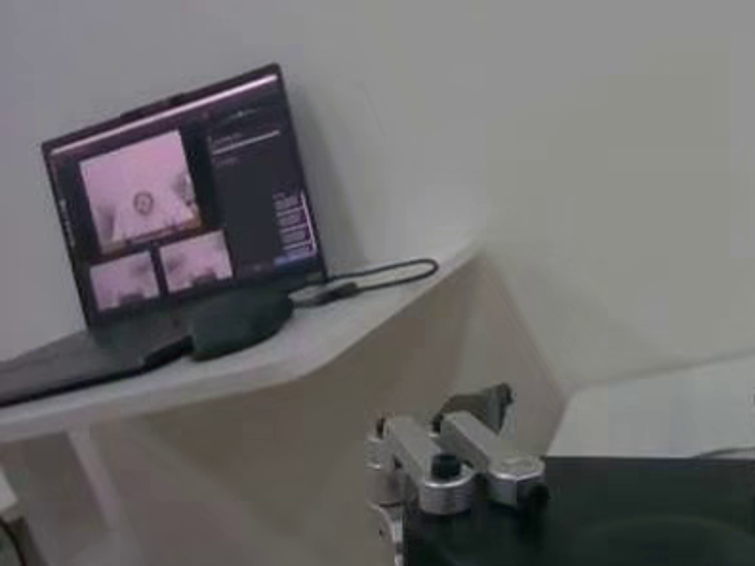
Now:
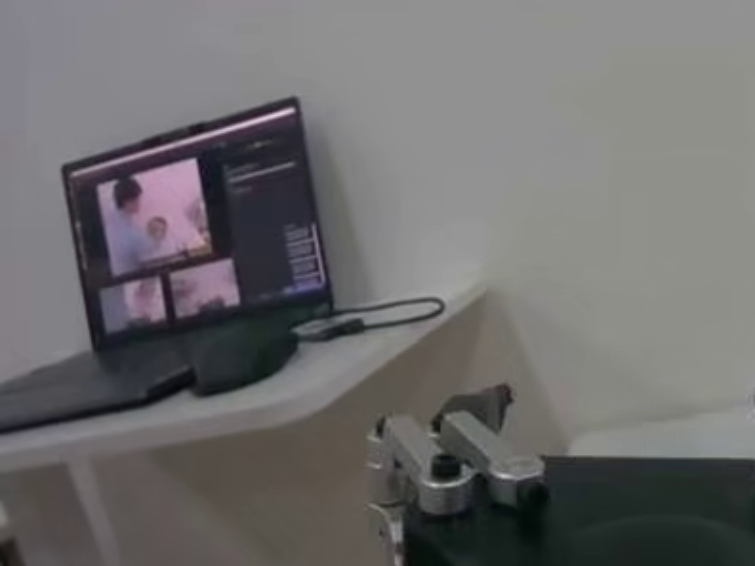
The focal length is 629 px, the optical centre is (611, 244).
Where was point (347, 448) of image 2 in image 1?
[348, 415]
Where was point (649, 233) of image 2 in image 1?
[639, 188]
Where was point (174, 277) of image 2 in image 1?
[164, 251]
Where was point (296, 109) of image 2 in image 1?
[278, 76]
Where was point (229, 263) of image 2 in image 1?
[219, 235]
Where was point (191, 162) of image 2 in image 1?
[174, 135]
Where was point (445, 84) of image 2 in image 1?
[428, 45]
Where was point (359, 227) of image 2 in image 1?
[348, 194]
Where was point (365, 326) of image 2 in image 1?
[359, 289]
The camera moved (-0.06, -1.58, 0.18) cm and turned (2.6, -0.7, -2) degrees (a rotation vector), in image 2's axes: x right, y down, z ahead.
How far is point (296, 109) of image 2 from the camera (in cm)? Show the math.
Same point in image 1: (278, 76)
Lens distortion: small
With the camera's turn undone = (278, 76) rotated by (-2.6, 0.7, 2) degrees = (297, 96)
Shift in y = 96 - 109 = -13 px
Pixels from centre = 96 - 244 = -148 px
Depth = (focal length * move down - pixels from centre * move ahead) / shift = (629 * (-1.58) - (-148) * 0.18) / (-13) = (-993.82 - (-26.64)) / (-13) = -967.18 / (-13) = 74.4 cm
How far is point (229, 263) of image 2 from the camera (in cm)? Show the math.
Same point in image 1: (219, 235)
Lens distortion: small
With the camera's turn undone = (219, 235) rotated by (-2.6, 0.7, 2) degrees = (230, 250)
Shift in y = 250 - 263 = -13 px
Pixels from centre = 250 - 244 = 6 px
Depth = (focal length * move down - pixels from centre * move ahead) / shift = (629 * (-1.58) - 6 * 0.18) / (-13) = (-993.82 - 1.08) / (-13) = -994.9 / (-13) = 76.5 cm
